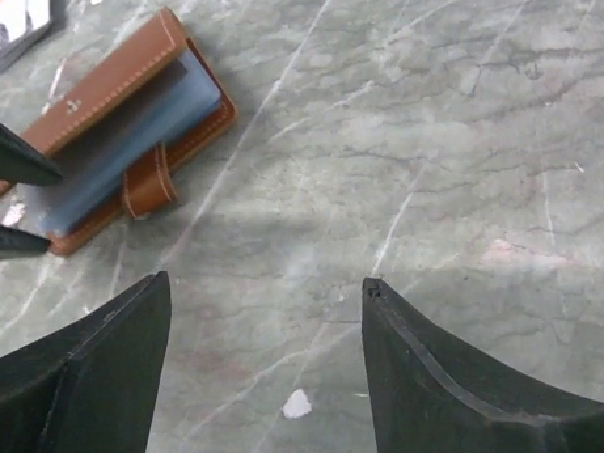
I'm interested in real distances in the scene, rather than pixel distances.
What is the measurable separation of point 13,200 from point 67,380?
226mm

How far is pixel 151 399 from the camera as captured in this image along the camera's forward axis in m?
0.129

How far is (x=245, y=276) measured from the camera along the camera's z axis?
0.211 meters

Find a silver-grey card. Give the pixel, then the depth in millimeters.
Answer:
[0, 0], 326 millimeters

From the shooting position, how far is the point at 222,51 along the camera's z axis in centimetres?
25.5

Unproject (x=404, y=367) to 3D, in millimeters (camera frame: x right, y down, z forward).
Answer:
(17, 23, 95)

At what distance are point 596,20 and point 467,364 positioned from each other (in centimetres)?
15.5

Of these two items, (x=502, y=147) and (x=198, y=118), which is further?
(x=198, y=118)

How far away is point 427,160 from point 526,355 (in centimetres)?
7.2

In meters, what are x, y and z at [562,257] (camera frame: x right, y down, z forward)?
(0.077, 0.009, 0.171)

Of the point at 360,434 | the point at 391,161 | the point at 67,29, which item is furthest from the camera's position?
the point at 67,29

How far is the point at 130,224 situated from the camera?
0.242m

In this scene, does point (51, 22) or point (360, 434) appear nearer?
point (360, 434)

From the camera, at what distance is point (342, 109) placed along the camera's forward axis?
0.220 m

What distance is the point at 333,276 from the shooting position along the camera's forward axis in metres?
0.198

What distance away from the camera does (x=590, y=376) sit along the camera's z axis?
158 mm

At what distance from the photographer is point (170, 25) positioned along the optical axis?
0.691 ft

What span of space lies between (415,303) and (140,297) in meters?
0.094
